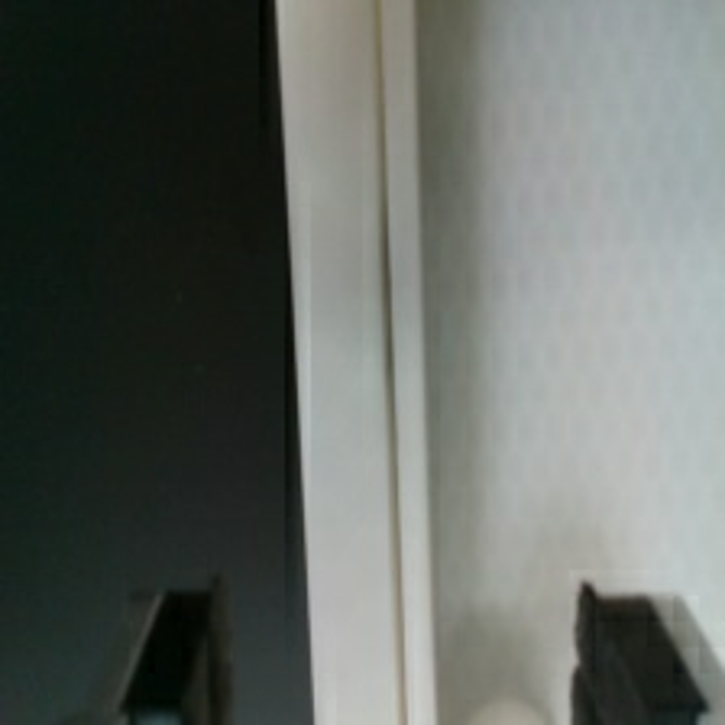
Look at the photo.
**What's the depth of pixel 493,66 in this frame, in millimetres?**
That's 130 mm.

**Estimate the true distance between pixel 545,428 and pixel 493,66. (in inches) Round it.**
~2 in

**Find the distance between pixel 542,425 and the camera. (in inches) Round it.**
Depth: 5 in.

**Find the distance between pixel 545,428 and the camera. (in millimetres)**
137 mm from the camera.

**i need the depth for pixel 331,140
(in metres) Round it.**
The camera is 0.11 m from pixel 331,140.

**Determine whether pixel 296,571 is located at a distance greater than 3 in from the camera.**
Yes.

